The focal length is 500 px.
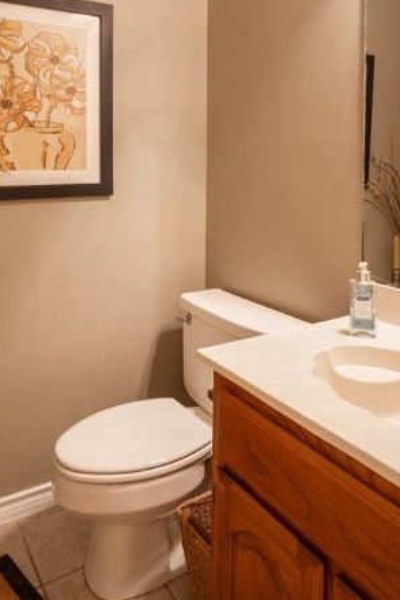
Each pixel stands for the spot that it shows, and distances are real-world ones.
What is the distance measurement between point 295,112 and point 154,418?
111 cm

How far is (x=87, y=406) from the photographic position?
2012 mm

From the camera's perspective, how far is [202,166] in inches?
80.8

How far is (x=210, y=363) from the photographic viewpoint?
1.12 metres

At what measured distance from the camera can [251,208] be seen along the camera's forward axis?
186 centimetres

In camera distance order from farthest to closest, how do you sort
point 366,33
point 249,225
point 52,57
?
point 249,225 → point 52,57 → point 366,33

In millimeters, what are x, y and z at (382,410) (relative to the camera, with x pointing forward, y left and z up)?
(1164, -392, -227)

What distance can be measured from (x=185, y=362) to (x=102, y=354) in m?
0.34

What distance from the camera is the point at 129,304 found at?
2013 mm

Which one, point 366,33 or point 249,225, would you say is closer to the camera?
point 366,33

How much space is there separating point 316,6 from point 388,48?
0.32 m

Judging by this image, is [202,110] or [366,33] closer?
[366,33]

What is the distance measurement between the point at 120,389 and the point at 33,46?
1.34 meters

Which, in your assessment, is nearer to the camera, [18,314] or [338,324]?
[338,324]

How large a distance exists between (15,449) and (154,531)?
59 centimetres

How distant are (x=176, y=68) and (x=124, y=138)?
373 mm

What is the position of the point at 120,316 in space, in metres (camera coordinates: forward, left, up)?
(2.00, 0.32, -0.06)

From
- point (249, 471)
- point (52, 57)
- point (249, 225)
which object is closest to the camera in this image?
point (249, 471)

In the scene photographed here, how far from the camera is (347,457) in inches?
33.5

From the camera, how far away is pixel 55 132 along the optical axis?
1.67 m

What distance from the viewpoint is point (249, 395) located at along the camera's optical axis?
1063 mm

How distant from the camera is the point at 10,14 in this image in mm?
1483

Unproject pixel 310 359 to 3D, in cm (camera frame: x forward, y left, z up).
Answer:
(115, -24, -12)
